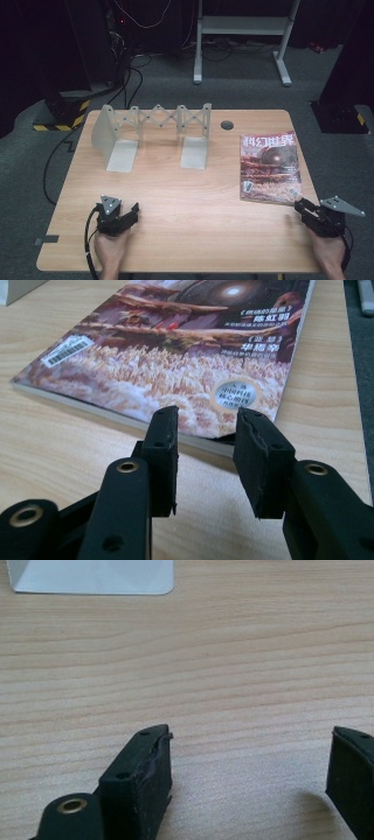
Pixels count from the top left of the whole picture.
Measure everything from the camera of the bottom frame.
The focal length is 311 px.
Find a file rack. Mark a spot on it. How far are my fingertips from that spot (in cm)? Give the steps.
Where the fingertips would meet: at (247, 737), depth ~ 11.2 cm
File rack: at (92, 577), depth ~ 17.7 cm
Forward = object depth - fingertip depth = 17.7 - 11.2 = 6.5 cm
Right of the fingertips ~ -8.3 cm
Down from the fingertips ~ -9.1 cm
Straight-line distance = sqrt(forward**2 + right**2 + down**2) = sqrt(6.5**2 + (-8.3)**2 + (-9.1)**2) = 13.9 cm
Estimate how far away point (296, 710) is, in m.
0.13
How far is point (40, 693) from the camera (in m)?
0.13
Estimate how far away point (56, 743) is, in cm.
11.5
